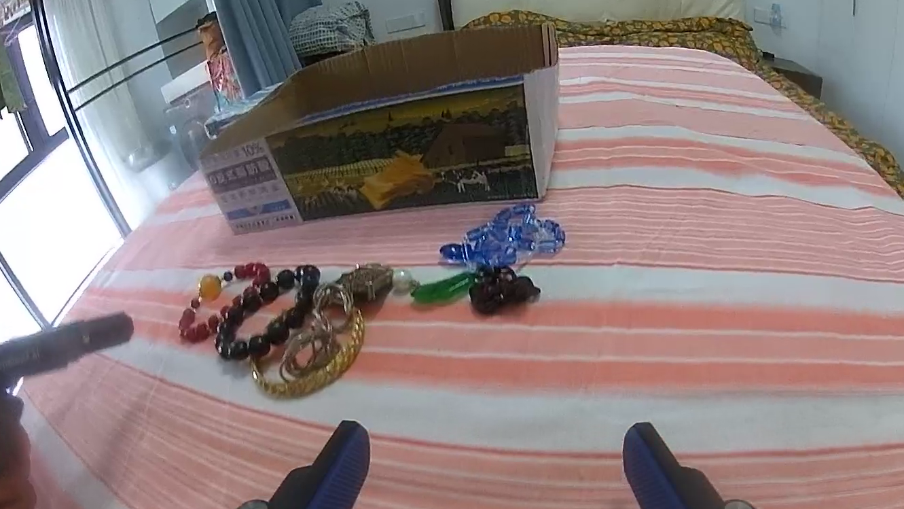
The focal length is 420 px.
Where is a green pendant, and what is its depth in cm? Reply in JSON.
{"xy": [439, 291], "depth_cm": 21.1}
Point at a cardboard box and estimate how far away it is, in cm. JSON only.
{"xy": [443, 116], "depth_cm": 23.1}
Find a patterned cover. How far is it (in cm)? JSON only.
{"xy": [726, 37], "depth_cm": 157.5}
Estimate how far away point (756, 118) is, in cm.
34.4
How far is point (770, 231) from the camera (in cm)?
21.5
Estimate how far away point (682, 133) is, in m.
0.32
